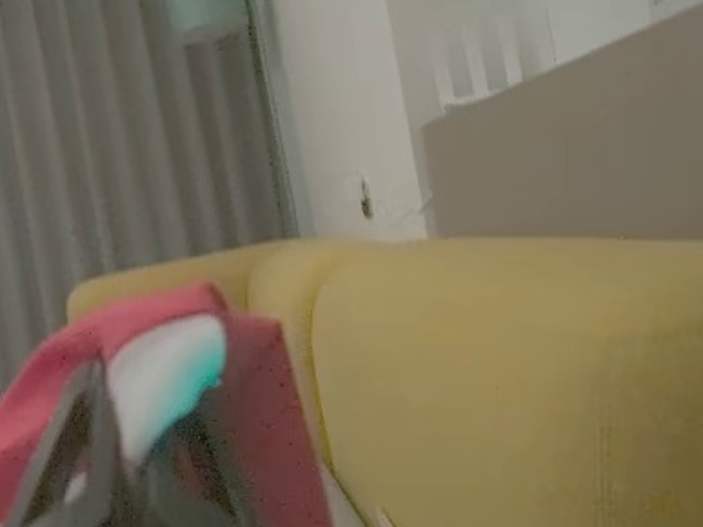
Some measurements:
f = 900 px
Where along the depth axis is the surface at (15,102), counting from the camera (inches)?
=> That's 143.3 inches.
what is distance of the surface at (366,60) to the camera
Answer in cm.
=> I'd estimate 218.3 centimetres.
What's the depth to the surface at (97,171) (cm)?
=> About 371.9 centimetres.
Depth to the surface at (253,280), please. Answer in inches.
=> Around 111.4 inches.
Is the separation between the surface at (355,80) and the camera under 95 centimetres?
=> Nope
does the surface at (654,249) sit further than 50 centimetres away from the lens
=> Yep
